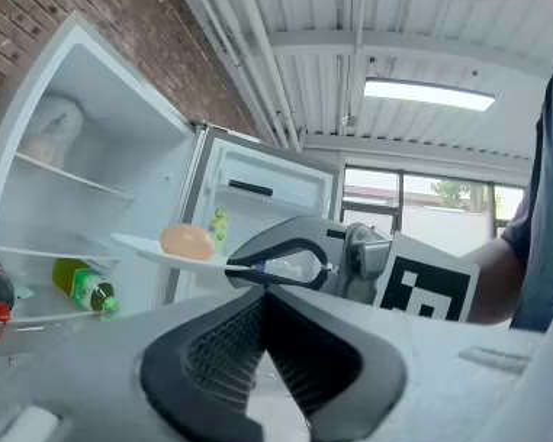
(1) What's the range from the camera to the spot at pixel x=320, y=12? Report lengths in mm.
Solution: 1365 millimetres.
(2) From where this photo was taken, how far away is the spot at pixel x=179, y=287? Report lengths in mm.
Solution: 580 millimetres.
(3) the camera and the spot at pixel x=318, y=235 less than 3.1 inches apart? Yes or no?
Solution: No.
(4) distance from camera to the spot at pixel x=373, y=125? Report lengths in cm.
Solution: 296.6 centimetres.
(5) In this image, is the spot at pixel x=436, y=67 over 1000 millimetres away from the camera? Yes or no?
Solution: Yes.
